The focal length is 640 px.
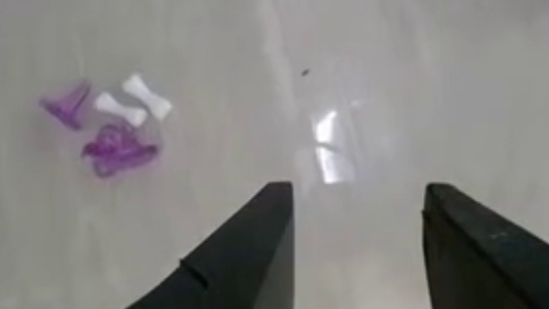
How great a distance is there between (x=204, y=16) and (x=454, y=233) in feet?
0.718

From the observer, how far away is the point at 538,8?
255mm

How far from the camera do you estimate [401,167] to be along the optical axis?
26.6 cm

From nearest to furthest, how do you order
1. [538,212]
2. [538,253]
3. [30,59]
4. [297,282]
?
[538,253]
[538,212]
[297,282]
[30,59]

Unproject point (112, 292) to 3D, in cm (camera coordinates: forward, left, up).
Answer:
(29.4, 7.2, -6.1)

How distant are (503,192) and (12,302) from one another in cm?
22.5

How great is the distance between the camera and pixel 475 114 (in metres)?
0.260

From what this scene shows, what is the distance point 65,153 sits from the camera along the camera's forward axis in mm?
300

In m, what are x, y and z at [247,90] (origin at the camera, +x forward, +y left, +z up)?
(0.282, 0.012, 0.028)

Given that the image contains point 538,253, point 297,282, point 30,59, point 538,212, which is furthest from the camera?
point 30,59

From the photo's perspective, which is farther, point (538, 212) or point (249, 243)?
point (538, 212)

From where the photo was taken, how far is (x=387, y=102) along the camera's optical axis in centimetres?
26.8

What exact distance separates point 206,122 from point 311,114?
48 mm

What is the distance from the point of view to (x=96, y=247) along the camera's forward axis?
296mm

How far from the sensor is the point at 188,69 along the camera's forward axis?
0.945 feet

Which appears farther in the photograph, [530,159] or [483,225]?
[530,159]

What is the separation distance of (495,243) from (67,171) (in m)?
0.251

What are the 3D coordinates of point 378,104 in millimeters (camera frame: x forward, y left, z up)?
(269, -45, 21)

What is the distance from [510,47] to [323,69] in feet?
0.261

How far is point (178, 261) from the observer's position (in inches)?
11.30

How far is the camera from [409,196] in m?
0.265

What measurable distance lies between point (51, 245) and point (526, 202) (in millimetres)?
211

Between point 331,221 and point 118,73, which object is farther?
point 118,73
